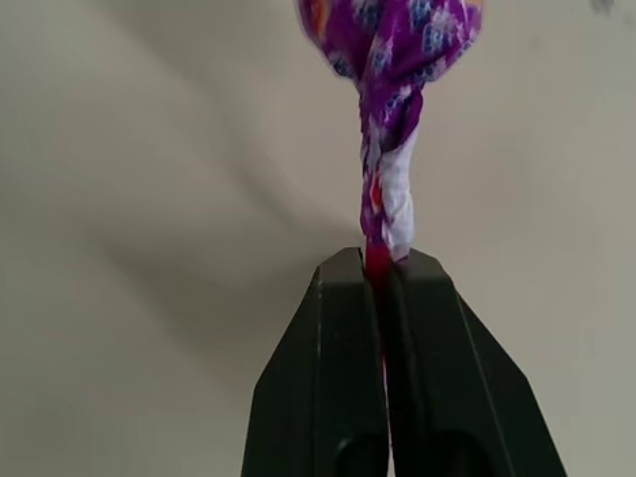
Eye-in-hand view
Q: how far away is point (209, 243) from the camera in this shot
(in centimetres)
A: 10.4
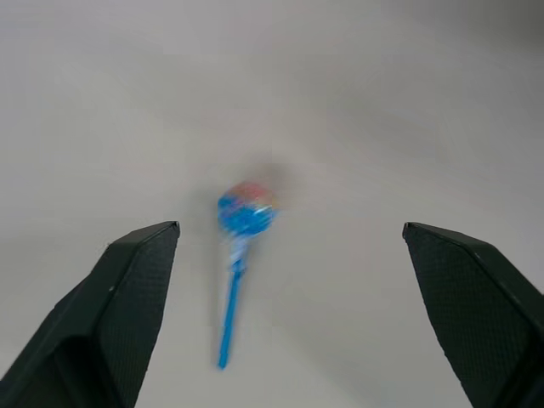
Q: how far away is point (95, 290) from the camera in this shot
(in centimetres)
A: 6.3
